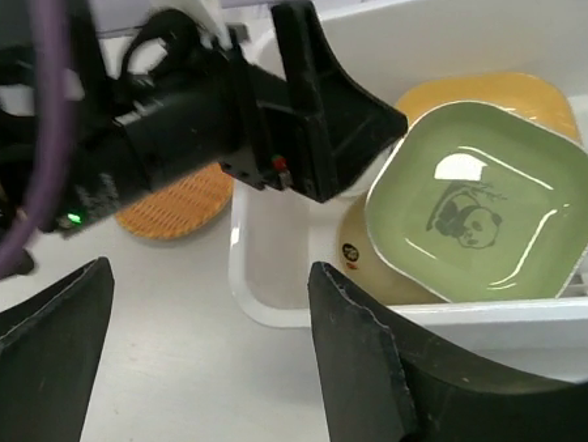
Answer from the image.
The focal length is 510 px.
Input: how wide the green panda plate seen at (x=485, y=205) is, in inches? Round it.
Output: Maybe 6 inches.
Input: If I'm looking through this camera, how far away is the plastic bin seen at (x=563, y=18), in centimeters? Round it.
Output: Roughly 41 centimeters.
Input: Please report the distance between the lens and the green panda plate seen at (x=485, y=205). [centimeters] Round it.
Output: 39 centimeters or so.
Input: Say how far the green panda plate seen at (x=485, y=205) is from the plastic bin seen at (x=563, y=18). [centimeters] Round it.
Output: About 17 centimeters.
